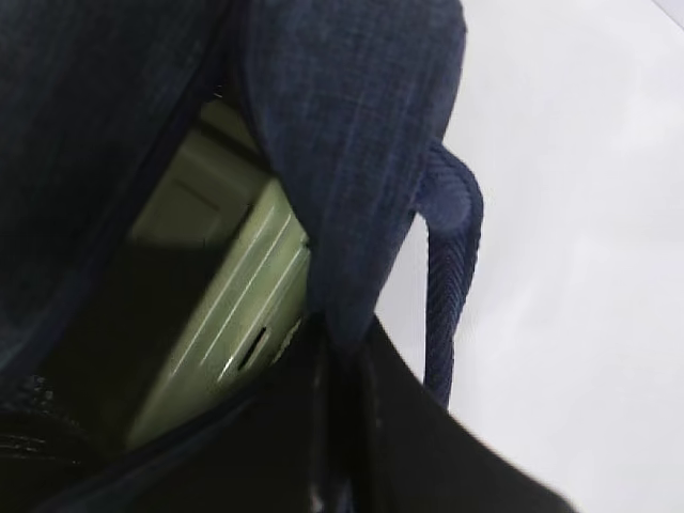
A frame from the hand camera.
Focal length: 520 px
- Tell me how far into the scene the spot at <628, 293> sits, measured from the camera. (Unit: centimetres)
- Roughly 38.7 cm.
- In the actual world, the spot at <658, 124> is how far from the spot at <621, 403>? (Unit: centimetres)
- Roughly 20.9 cm.
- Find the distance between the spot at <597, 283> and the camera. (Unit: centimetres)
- Roughly 38.0 cm.
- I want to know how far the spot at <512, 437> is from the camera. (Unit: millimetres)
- Roughly 358 mm.
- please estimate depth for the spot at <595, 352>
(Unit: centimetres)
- Roughly 37.8 cm.
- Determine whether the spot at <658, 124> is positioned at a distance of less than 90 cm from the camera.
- Yes.
